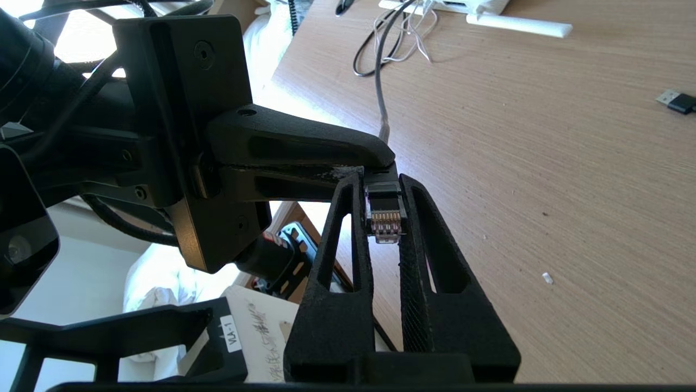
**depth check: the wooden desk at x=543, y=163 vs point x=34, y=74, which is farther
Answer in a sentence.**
My answer is the wooden desk at x=543, y=163.

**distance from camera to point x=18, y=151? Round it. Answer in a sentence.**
It's 0.13 meters away.

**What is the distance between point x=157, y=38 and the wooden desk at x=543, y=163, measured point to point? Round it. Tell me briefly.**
Best guess: 0.36 meters.

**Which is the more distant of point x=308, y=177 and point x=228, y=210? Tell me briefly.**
Looks like point x=228, y=210.

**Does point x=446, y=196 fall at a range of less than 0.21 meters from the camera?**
No

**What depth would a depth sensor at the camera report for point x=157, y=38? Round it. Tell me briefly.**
Close to 0.12 meters.

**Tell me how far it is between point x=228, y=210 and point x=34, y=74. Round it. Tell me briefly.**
Just about 0.10 meters.

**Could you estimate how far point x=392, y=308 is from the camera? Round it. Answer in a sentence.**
It's about 0.45 meters away.

